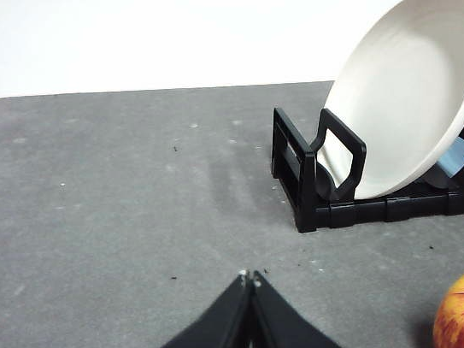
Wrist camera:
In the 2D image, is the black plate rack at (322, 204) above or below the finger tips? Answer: above
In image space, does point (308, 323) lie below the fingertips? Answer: yes
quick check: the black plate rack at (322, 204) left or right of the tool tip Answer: right
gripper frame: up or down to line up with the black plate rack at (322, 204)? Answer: down
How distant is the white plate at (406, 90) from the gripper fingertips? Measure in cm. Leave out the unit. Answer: 32.7
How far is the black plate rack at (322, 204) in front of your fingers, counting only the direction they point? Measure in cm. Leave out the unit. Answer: 22.6
